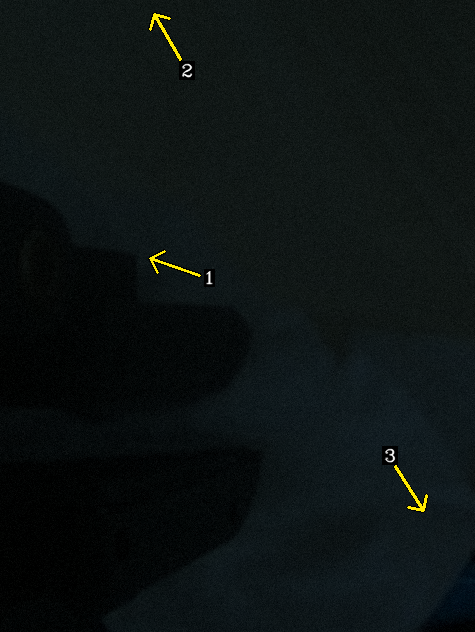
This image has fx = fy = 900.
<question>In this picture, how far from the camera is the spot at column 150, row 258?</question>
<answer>10.0 centimeters</answer>
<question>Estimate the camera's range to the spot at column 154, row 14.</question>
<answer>12.0 centimeters</answer>
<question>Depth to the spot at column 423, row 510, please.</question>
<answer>9.9 centimeters</answer>
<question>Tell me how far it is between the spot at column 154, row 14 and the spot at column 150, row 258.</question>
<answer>4.0 centimeters</answer>
